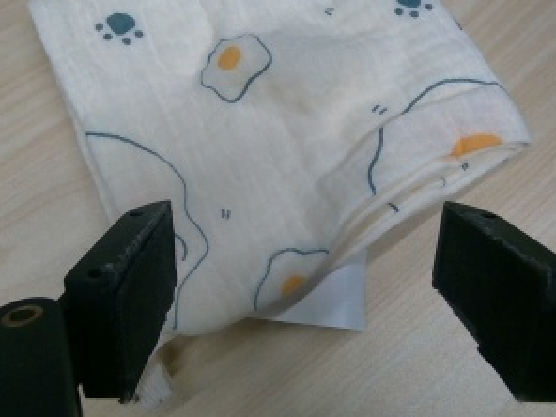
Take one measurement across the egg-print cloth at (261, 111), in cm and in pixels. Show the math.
Real size ≈ 15.4 cm
Edge pixels: (94, 177), (463, 32)
Size in pixels = √((463 − 94)² + (177 − 32)²) = 396 px
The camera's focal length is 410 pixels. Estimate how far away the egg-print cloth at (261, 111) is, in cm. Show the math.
Distance = focal length × real size / size in pixels = 410 × 15.4 / 396 = 15.9 cm
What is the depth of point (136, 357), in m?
0.07
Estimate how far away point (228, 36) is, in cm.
16.3
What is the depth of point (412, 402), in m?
0.14
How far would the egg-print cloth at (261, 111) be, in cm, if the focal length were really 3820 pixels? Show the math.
Distance = focal length × real size / size in pixels = 3820 × 15.4 / 396 = 148.6 cm
